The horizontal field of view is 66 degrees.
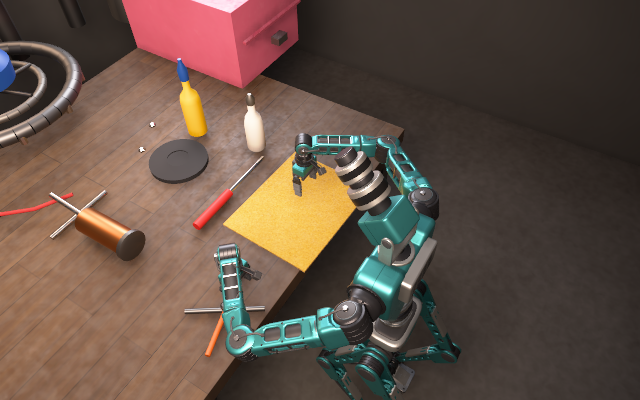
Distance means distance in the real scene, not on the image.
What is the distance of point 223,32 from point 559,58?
1984mm

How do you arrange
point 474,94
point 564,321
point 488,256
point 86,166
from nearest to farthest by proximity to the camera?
point 86,166 < point 564,321 < point 488,256 < point 474,94

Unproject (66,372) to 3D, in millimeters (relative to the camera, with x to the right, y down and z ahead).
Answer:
(-821, 559, 1590)

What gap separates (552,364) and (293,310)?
1.257m

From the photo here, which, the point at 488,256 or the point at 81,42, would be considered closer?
the point at 488,256

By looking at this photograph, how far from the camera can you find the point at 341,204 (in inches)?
79.50

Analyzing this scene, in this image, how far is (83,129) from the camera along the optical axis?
2350 mm

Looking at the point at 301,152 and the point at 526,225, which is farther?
the point at 526,225

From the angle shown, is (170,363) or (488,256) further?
(488,256)

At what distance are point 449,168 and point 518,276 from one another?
82.9cm

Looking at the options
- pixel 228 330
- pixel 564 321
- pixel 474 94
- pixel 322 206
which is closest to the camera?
pixel 228 330

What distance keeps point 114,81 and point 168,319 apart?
1.477 metres

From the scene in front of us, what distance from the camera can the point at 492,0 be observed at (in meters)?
2.914

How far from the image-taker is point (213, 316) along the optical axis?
67.40 inches

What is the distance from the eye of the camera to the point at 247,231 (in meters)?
1.935

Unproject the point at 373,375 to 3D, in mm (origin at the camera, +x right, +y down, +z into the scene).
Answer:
(165, 542, 1516)

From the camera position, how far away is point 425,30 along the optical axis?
129.20 inches

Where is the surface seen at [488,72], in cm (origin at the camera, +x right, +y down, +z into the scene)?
(111.3, -84.2, 324.1)

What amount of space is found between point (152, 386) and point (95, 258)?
58.4 centimetres

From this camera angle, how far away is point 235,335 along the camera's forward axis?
1292mm

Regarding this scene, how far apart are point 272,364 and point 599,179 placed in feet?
7.478

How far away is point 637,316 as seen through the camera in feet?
8.044

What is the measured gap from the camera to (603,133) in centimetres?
310.0
